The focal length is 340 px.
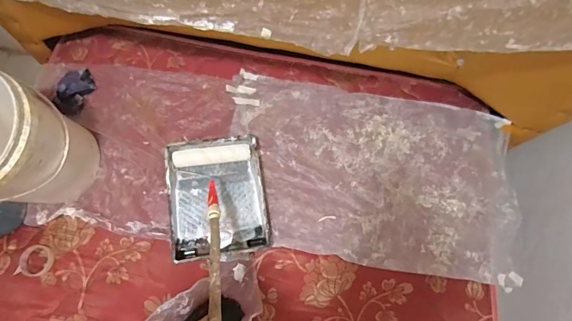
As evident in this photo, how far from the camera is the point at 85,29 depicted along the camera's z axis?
43.59 inches

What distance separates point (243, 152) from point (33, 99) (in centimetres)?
56.0

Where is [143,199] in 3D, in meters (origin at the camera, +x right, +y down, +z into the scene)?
(-0.434, 0.117, 1.024)

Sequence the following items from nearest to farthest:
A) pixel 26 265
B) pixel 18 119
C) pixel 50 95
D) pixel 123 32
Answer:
pixel 18 119 → pixel 26 265 → pixel 50 95 → pixel 123 32

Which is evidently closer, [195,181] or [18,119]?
[18,119]

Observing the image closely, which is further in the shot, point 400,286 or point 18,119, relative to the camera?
point 400,286

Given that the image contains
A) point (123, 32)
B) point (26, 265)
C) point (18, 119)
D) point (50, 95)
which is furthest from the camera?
point (123, 32)

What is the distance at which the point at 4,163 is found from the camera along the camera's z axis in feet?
2.291

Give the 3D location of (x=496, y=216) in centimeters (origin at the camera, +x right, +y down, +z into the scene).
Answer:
(64.6, 17.1, 107.5)

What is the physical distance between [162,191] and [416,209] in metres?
0.784

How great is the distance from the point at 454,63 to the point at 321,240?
2.192ft

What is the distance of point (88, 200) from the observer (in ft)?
3.239

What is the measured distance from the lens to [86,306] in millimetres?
938

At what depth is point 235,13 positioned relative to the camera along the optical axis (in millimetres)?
771

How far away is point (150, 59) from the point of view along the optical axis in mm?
1168

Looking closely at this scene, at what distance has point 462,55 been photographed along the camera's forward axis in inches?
40.12

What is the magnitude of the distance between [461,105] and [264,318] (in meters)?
0.937

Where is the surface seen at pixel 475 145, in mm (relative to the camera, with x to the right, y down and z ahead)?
(624, -50, 1146)

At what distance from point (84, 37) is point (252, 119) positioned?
65.7 centimetres

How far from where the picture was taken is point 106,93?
110.3 cm

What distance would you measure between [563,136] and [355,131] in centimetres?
67.9

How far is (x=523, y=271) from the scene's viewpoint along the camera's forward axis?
1.226 meters
